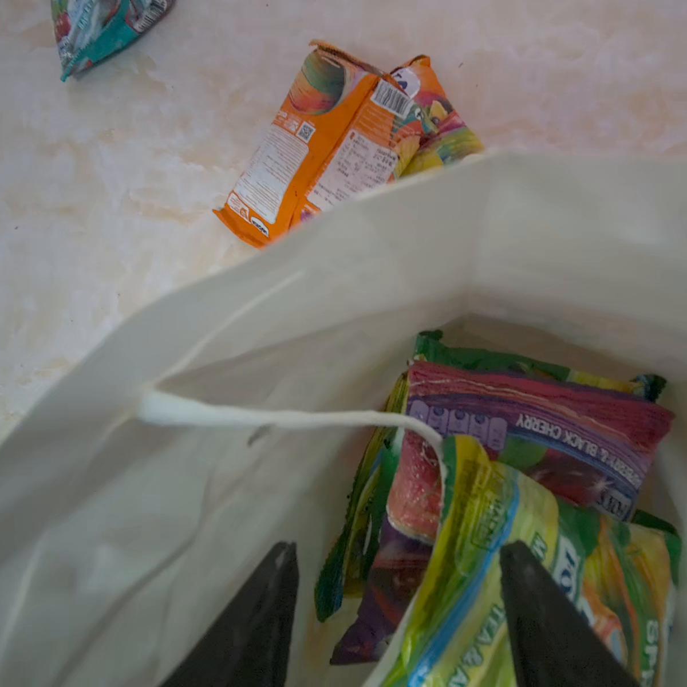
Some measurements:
am I lined up on the fruit-printed pouch near (610, 561) to within 4 cm
Answer:
No.
Going by the picture from the wrist, should the gripper shift up or shift down to point at the orange pouch near (343, 137)?
Answer:
Up.
Distance from the jaw tips to the fruit-printed pouch near (610, 561) along the approach axis, in cm?
Answer:
2.4 cm.
How far do the fingertips need to slide left or right to match up with the orange pouch near (343, 137), in cm?
Answer:
Left 3.4 cm.
If the end effector travels 10 cm straight along where it's pointed, does it stop short of the orange pouch near (343, 137)?
Answer:
Yes.
